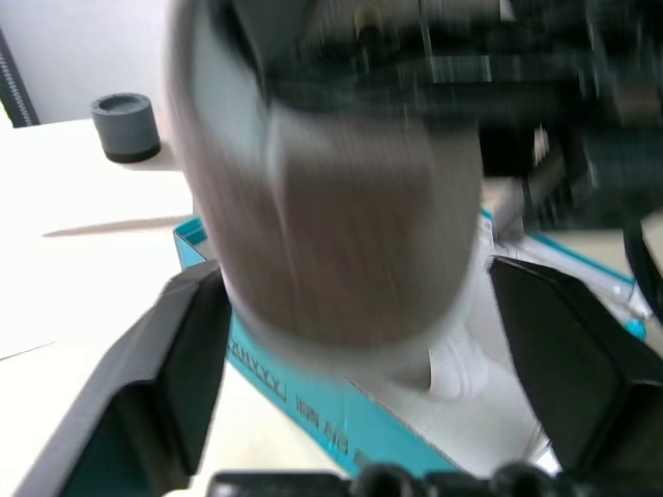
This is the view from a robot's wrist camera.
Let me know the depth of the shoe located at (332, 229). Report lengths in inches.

3.0in.

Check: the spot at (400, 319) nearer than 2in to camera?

No.

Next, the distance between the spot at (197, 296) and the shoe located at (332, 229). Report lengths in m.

0.028m.

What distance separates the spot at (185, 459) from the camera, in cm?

6.9cm.

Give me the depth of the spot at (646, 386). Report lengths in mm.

58mm.

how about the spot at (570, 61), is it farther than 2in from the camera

Yes.

